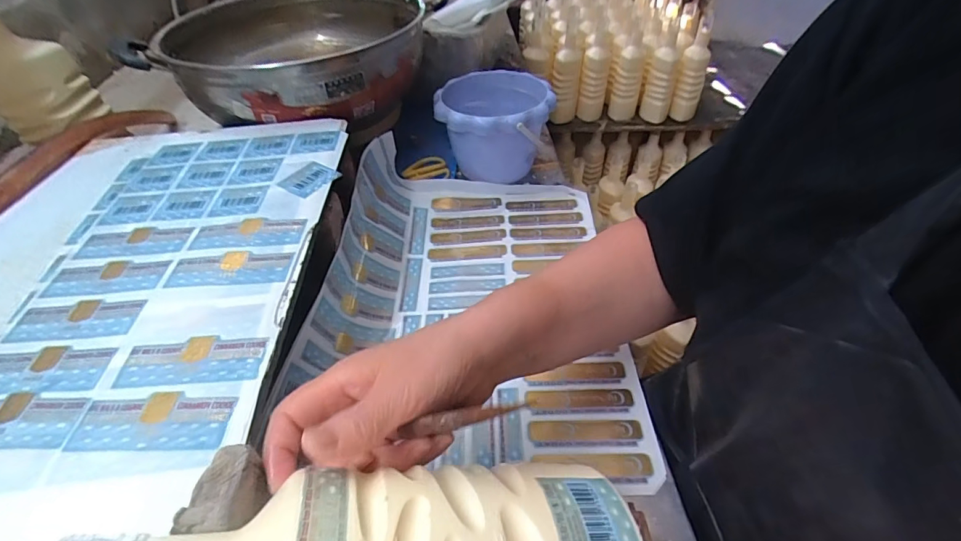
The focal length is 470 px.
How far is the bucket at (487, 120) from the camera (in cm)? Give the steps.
Edges: (433, 102), (556, 102)
Real size ~ 16.5 cm
Size in pixels = 556 - 433 = 123 px
Depth = focal length * real size / size in pixels = 470 * 16.5 / 123 = 63.0 cm
